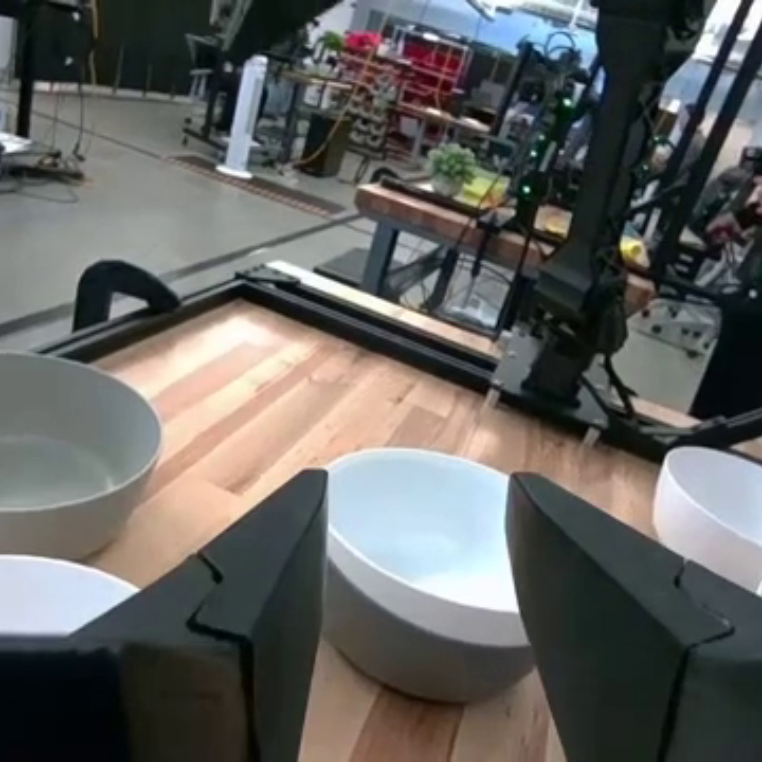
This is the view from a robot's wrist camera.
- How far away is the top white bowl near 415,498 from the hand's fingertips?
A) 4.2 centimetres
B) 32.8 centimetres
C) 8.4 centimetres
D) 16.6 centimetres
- B) 32.8 centimetres
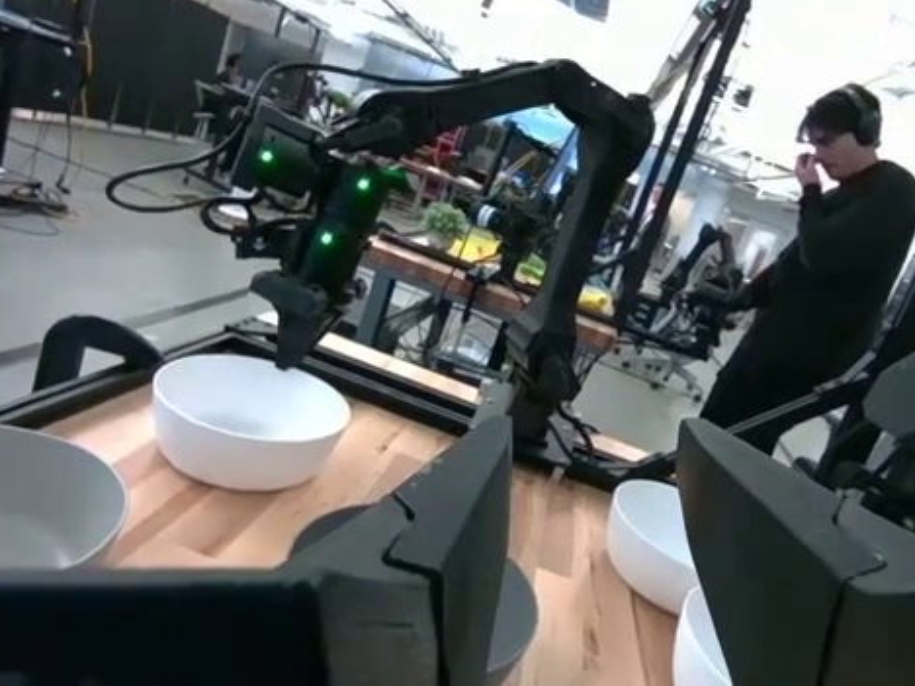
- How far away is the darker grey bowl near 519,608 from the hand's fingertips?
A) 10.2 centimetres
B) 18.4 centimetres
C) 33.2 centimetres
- C) 33.2 centimetres
